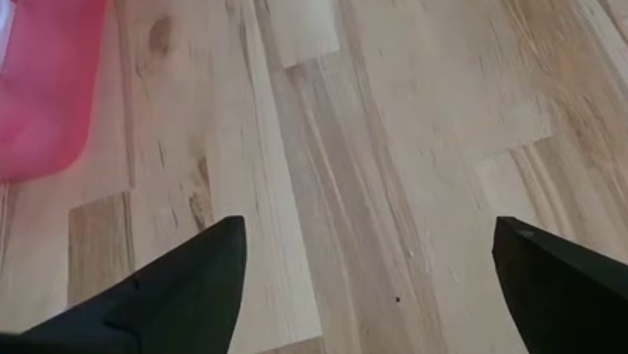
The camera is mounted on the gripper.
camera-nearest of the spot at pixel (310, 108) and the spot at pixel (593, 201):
the spot at pixel (593, 201)
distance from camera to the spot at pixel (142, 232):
25.1 cm
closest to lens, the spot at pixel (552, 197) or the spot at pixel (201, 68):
the spot at pixel (552, 197)
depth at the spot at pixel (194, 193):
25.0 cm
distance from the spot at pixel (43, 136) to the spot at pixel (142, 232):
7.6 cm
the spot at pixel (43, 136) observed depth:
25.4 cm
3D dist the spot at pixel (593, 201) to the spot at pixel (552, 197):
1.6 cm
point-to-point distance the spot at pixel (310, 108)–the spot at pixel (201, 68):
7.9 cm
